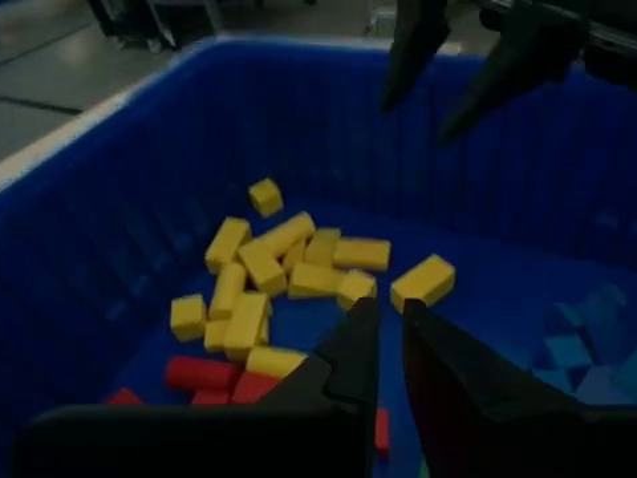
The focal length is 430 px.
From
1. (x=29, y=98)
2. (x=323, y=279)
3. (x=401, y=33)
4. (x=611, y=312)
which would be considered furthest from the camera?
(x=29, y=98)

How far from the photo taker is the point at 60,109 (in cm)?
298.2

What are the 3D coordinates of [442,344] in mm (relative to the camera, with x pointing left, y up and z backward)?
(-23, -20, -77)

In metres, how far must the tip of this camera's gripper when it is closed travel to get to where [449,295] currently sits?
0.343

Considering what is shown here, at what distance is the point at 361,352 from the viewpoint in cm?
7.4

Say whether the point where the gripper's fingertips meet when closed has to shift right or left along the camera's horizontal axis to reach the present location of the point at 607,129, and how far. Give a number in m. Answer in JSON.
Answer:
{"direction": "right", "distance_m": 0.217}

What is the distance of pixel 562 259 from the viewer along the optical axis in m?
0.428

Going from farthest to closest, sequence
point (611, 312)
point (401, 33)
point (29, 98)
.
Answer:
point (29, 98), point (611, 312), point (401, 33)

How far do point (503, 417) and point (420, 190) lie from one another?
42.3 centimetres

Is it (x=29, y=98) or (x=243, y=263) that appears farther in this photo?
(x=29, y=98)

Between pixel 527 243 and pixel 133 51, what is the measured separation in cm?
391.6

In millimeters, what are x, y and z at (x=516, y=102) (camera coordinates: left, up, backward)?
(-168, 115, -351)

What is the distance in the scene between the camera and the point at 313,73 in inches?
16.69

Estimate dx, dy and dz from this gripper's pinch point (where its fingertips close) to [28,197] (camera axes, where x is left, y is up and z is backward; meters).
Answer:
(0.223, 0.049, -0.210)

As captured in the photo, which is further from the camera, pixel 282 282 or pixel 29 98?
pixel 29 98

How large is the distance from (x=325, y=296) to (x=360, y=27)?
3028 mm

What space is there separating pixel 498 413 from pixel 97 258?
1.261 ft

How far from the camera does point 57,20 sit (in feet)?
14.761

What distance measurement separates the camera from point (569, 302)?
0.394 meters

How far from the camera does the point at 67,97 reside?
3.118 m

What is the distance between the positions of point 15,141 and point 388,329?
3064 mm

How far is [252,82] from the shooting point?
46.4cm

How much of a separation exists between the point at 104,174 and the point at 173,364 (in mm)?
174

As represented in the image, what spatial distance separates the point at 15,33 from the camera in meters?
4.386

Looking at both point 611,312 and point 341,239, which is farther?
point 341,239

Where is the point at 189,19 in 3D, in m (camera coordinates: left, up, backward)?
(1.034, 1.767, -3.548)

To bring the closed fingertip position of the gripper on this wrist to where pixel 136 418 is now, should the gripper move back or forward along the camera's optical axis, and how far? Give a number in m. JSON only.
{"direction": "back", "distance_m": 0.072}
